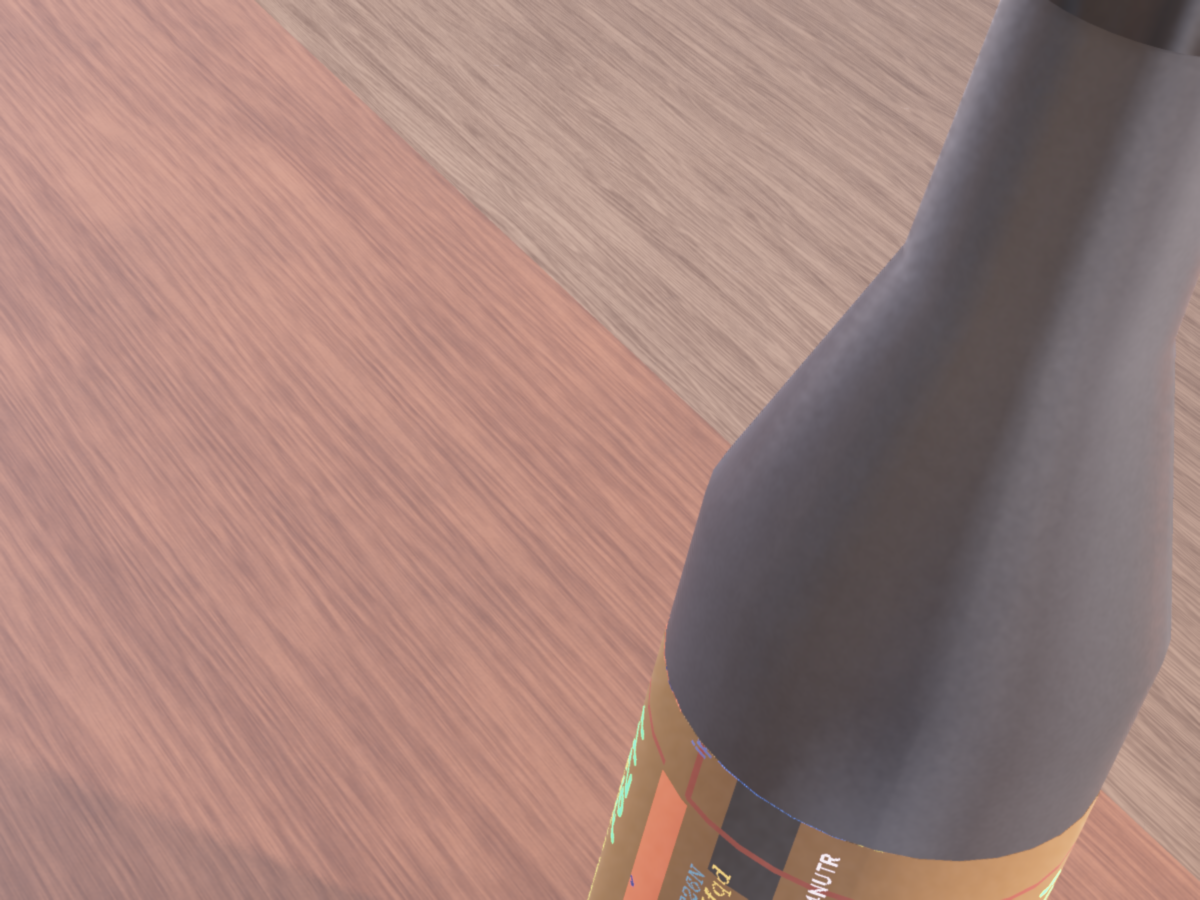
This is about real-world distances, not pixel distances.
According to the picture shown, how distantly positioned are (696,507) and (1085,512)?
259mm

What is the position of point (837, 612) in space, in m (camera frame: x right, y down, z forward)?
(0.027, 0.018, 0.224)

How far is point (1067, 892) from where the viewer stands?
1.303 feet

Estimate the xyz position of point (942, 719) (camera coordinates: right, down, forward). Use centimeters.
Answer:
(3.9, 3.0, 22.3)

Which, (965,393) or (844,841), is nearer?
(965,393)

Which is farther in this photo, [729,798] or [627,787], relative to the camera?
[627,787]

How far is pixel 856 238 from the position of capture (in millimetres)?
2007

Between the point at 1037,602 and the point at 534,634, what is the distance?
0.718 feet

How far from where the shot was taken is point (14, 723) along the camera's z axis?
379 millimetres

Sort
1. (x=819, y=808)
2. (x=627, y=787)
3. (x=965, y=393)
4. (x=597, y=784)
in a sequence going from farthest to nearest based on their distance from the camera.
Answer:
(x=597, y=784) → (x=627, y=787) → (x=819, y=808) → (x=965, y=393)

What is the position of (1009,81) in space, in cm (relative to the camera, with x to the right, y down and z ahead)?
(4.2, -3.8, 20.2)

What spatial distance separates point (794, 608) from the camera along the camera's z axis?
0.744 feet

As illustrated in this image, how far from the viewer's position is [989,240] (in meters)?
0.208

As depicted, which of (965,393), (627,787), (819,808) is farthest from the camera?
(627,787)

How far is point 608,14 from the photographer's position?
2324 mm

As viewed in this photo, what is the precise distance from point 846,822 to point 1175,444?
1.655 meters

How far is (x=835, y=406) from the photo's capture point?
0.225 m

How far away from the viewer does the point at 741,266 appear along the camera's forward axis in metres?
1.917

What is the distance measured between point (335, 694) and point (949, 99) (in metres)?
2.026

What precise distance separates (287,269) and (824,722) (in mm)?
324

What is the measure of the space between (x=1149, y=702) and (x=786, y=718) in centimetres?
135.0

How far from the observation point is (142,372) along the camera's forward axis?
1.559ft
